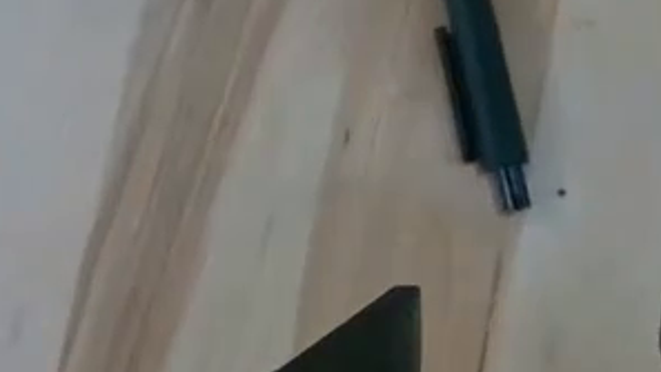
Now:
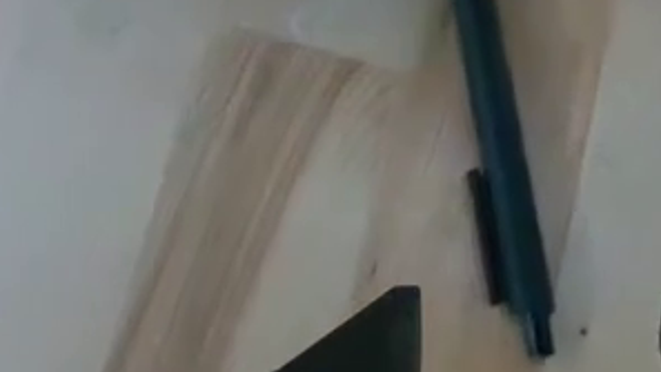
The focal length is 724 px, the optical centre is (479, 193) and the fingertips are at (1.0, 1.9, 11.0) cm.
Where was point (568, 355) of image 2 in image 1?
[546, 212]
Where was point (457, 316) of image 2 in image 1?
[430, 175]
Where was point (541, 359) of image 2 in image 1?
[518, 212]
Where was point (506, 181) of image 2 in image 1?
[475, 41]
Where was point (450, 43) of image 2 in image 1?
out of view
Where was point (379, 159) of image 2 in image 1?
[347, 25]
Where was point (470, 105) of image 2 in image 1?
out of view
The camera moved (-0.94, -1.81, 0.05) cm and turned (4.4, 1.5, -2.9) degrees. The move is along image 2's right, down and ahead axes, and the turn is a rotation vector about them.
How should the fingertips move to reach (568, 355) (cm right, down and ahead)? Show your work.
In image 1: (546, 212)
Lens distortion: small
Corrected for the turn = (546, 212) rotated by (-4.4, -1.5, 2.9) degrees = (525, 271)
Disparity in y = 271 − 355 = -84 px
Pixels from centre = 271 − 193 = 78 px
Depth = (focal length × move down − pixels from centre × move ahead) ÷ disparity = (724 × (-1.81) − 78 × 0.05) ÷ (-84) = (-1310.44 − 3.9) ÷ (-84) = -1314.34 ÷ (-84) = 15.6 cm
Right of the camera = (x − centre x) × depth ÷ focal length = (568 − 479) × 15.6 ÷ 724 = 1.9 cm
Down from the camera = (y − centre y) × depth ÷ focal length = (355 − 193) × 15.6 ÷ 724 = 3.5 cm
Offset = (right, down, depth) − fingertips = (1.9, 3.5, 15.6) − (1.0, 1.9, 11.0) = (0.9, 1.6, 4.6) cm
Between the fingers? no
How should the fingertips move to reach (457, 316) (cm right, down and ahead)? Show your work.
In image 1: (430, 175)
Lens distortion: small
Corrected for the turn = (430, 175) rotated by (-4.4, -1.5, 2.9) degrees = (410, 228)
Disparity in y = 228 − 316 = -88 px
Pixels from centre = 228 − 193 = 35 px
Depth = (focal length × move down − pixels from centre × move ahead) ÷ disparity = (724 × (-1.81) − 35 × 0.05) ÷ (-88) = (-1310.44 − 1.75) ÷ (-88) = -1312.19 ÷ (-88) = 14.9 cm
Right of the camera = (x − centre x) × depth ÷ focal length = (457 − 479) × 14.9 ÷ 724 = -0.5 cm
Down from the camera = (y − centre y) × depth ÷ focal length = (316 − 193) × 14.9 ÷ 724 = 2.5 cm
Offset = (right, down, depth) − fingertips = (-0.5, 2.5, 14.9) − (1.0, 1.9, 11.0) = (-1.5, 0.6, 3.9) cm
Between the fingers? no
